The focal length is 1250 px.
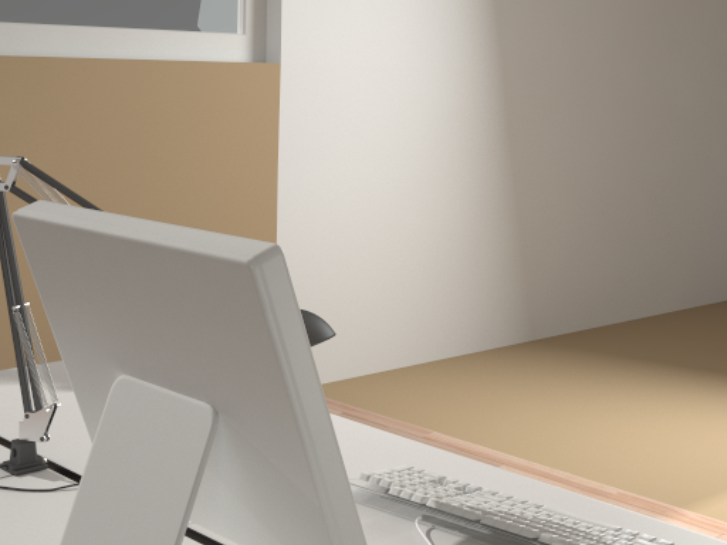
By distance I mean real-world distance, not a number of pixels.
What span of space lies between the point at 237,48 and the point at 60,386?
2.63 m

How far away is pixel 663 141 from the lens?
661 centimetres

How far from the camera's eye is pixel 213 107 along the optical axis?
15.4ft

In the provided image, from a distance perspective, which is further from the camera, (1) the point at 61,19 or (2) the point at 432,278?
(2) the point at 432,278

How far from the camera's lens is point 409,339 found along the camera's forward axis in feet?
18.2

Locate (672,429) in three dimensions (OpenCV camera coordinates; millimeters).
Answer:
(1136, 575, 4604)

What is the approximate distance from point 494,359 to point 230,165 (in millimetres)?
1628

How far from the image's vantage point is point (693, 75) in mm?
6714

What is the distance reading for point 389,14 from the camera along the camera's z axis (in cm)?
520

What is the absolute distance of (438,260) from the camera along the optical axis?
559cm

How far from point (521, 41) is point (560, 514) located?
4.35 metres

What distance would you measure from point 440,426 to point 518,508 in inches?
117

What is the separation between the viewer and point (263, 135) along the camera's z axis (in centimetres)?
486

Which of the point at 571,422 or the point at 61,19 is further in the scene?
the point at 571,422

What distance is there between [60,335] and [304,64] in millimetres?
3537

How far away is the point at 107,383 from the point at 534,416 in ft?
11.3

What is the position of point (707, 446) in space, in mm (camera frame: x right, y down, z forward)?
(1211, 610, 4398)

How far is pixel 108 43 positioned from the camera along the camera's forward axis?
4473 mm

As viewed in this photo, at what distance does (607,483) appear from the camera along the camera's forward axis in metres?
4.00

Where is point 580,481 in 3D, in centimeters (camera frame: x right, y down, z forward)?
(69, 66, 401)

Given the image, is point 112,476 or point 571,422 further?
point 571,422

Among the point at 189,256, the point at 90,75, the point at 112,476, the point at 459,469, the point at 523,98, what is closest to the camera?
the point at 189,256

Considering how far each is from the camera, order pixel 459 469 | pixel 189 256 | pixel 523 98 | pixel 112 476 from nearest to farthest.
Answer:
pixel 189 256
pixel 112 476
pixel 459 469
pixel 523 98
